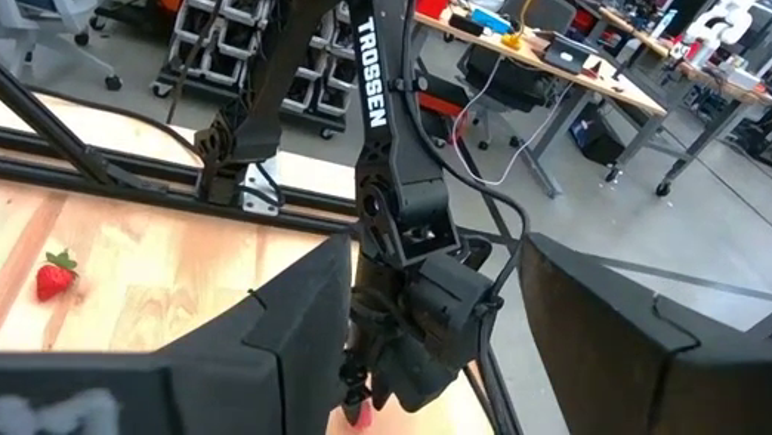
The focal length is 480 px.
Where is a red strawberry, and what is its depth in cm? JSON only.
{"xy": [55, 277], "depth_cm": 47.6}
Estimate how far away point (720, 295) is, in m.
2.891
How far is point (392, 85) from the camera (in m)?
0.395
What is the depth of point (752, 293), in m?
3.072
